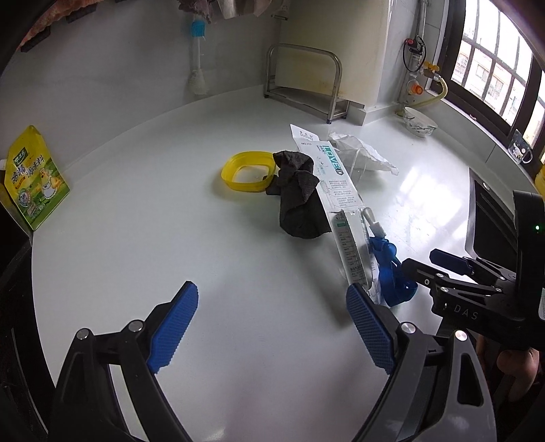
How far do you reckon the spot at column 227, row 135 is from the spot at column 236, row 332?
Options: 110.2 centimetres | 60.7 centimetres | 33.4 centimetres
33.4 centimetres
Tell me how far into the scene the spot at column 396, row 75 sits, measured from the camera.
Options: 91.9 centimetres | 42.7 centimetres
42.7 centimetres
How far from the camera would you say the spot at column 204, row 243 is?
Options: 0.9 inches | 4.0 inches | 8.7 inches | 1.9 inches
8.7 inches
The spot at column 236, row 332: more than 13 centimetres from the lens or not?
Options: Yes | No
Yes
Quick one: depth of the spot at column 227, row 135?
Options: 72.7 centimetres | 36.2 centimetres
36.2 centimetres
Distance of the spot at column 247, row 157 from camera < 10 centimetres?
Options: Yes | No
No
